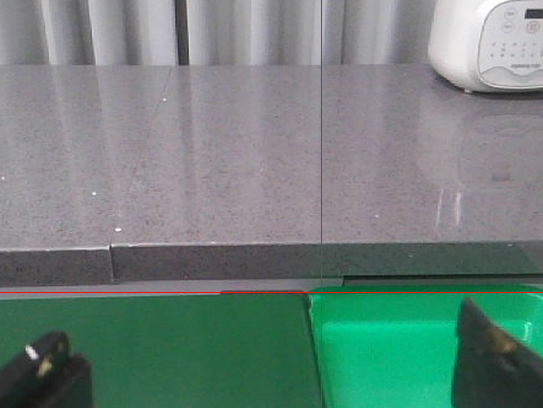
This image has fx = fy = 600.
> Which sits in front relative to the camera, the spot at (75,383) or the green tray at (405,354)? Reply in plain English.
The nearer one is the spot at (75,383).
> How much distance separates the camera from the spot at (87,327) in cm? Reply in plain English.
49.8 cm from the camera.
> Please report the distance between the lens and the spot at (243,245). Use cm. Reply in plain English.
Estimated at 57.3 cm.
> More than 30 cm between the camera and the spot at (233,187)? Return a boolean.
True
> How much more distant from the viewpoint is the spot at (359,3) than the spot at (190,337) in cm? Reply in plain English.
Roughly 64.6 cm.
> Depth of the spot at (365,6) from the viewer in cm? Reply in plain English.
113.9 cm, roughly.
